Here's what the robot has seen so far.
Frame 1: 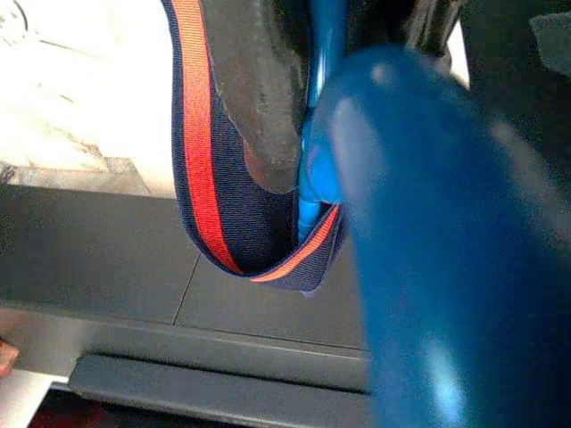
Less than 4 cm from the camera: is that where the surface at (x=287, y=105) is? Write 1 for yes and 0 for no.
0
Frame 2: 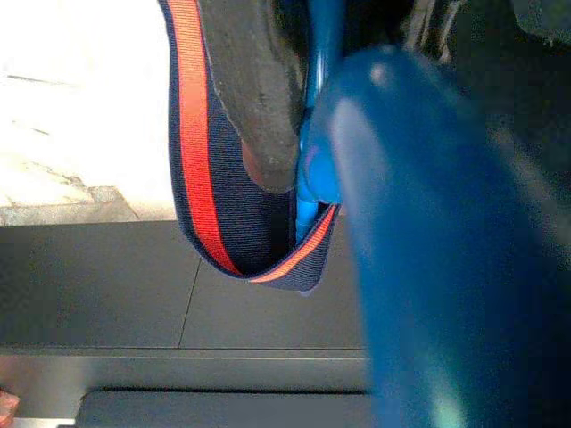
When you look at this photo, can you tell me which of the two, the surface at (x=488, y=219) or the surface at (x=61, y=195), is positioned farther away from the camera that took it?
the surface at (x=61, y=195)
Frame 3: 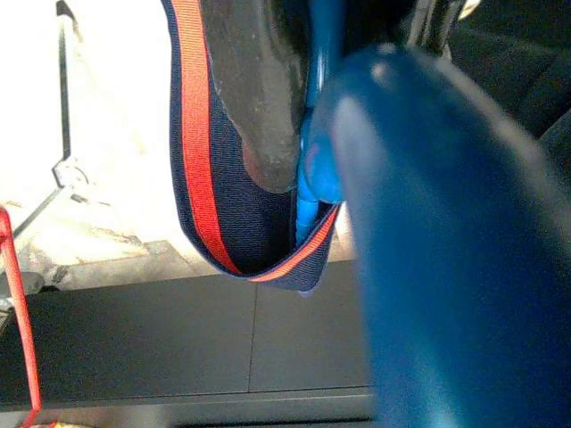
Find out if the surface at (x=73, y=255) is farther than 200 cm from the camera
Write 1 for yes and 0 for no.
0
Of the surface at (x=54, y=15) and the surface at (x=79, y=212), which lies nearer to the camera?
the surface at (x=54, y=15)
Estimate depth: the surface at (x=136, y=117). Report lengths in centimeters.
around 87.4 cm
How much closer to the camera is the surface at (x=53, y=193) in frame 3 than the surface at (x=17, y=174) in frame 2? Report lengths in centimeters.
38.0 cm
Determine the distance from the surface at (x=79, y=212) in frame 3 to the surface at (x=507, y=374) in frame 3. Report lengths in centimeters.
around 128.2 cm
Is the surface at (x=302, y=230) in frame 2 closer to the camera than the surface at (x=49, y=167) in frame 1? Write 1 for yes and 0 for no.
1
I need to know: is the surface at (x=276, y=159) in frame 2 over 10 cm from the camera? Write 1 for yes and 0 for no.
0
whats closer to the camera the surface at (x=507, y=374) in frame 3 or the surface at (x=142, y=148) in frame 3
the surface at (x=507, y=374) in frame 3
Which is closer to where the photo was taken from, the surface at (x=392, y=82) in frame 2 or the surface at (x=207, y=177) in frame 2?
the surface at (x=392, y=82) in frame 2
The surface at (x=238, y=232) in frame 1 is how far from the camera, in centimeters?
around 11.1 cm
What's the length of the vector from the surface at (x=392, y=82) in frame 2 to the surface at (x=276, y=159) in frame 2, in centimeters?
around 2.8 cm
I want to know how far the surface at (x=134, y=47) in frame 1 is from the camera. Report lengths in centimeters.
around 80.9 cm
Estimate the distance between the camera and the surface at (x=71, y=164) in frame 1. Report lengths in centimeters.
around 111.1 cm
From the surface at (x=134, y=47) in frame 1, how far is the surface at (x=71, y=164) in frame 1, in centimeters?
around 49.7 cm
